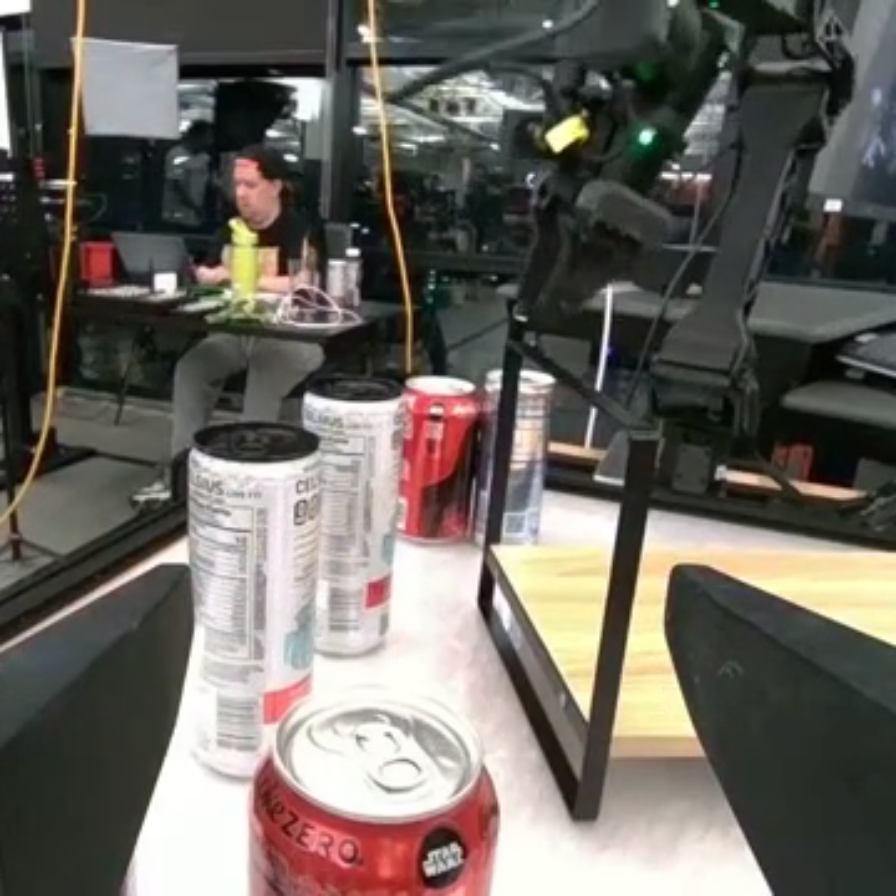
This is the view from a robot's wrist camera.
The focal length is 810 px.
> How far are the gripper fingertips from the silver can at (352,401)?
13.0 in.
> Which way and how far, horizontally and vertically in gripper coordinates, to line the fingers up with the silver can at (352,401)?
0.4 in to the left, 2.6 in down.
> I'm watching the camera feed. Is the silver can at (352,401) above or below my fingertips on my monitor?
Above.
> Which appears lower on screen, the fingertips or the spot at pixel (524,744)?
The spot at pixel (524,744).
